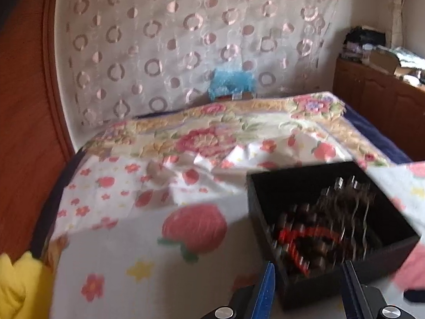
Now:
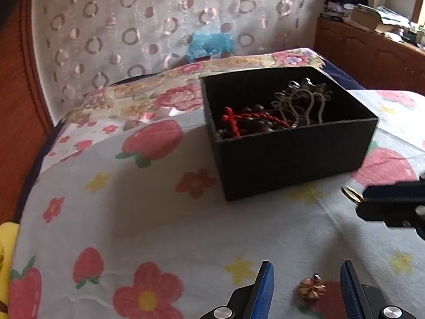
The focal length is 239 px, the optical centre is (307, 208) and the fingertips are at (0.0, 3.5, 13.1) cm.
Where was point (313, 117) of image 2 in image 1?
[357, 219]
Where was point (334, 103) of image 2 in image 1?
[377, 207]
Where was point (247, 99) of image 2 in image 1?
[294, 195]
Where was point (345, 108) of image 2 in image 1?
[388, 216]
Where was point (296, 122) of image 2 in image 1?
[342, 226]
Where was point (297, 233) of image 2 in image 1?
out of view
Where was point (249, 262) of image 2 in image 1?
out of view
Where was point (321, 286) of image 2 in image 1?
out of view
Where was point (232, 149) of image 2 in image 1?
[298, 287]
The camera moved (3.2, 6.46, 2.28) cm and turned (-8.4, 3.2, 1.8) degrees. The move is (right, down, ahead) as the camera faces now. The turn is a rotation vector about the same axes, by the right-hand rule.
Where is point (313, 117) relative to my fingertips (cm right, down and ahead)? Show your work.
Same point in image 1: (357, 219)
Lens distortion: small
Corrected for the turn = (357, 219) rotated by (8.4, -3.2, -1.8) degrees = (343, 183)
Disparity in y = 183 − 117 = 66 px
Pixels from centre = 183 − 208 = -25 px
Depth = (focal length × move down − pixels from centre × move ahead) / disparity = (239 × 6.46 − (-25) × 2.28) / 66 = (1543.94 − (-57)) / 66 = 1600.94 / 66 = 24.3 cm
Right of the camera ≈ 0.6 cm
Down from the camera ≈ -9.7 cm
From the fingertips = (right, down, depth) − fingertips = (0.6, -9.7, 24.3) − (0.0, 3.5, 13.1) = (0.6, -13.2, 11.2) cm
If I closed now, would that point be between the fingertips? no
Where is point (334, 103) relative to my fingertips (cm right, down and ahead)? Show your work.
Same point in image 1: (377, 207)
Lens distortion: too large to triangulate
Estimated depth ≈ 22.0 cm
Right of the camera ≈ 2.7 cm
Down from the camera ≈ -10.4 cm
From the fingertips = (right, down, depth) − fingertips = (2.7, -10.4, 22.0) − (0.0, 3.5, 13.1) = (2.7, -13.9, 8.9) cm
If I closed now, would that point be between the fingertips? no
